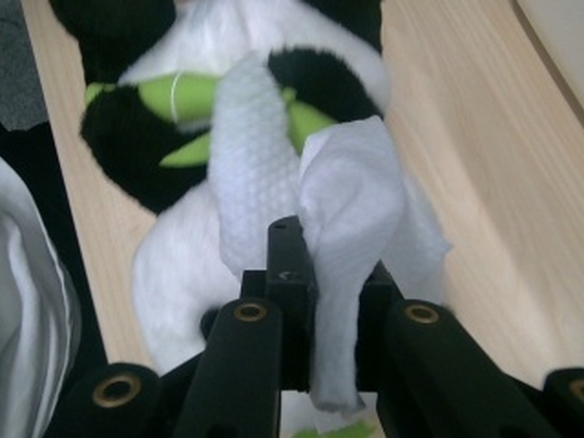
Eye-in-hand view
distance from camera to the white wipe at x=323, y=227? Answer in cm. roughly 9.1 cm
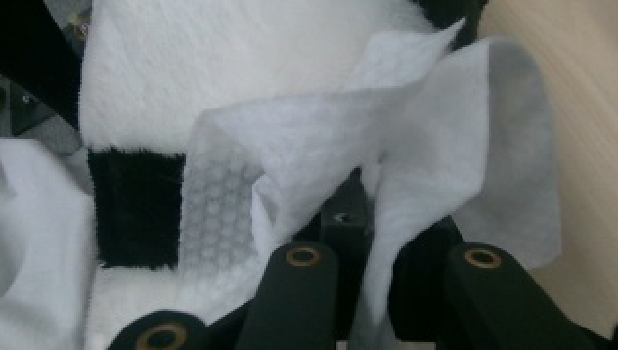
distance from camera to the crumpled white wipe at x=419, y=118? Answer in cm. roughly 8.7 cm
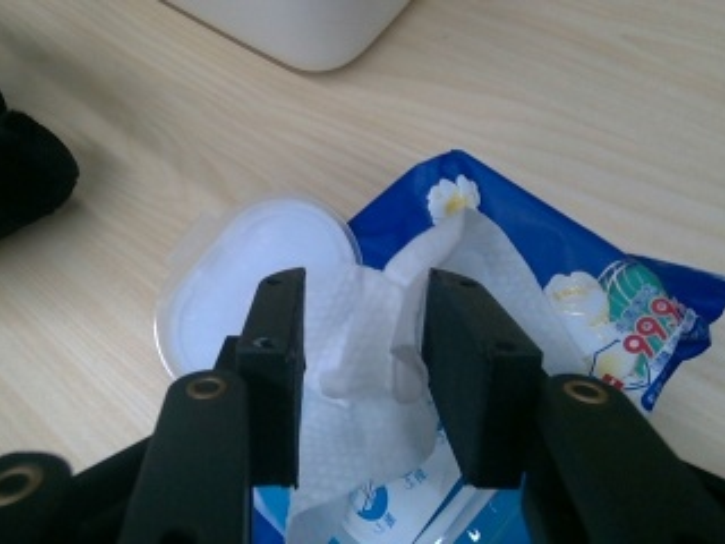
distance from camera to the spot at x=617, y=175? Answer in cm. roughly 23.4 cm
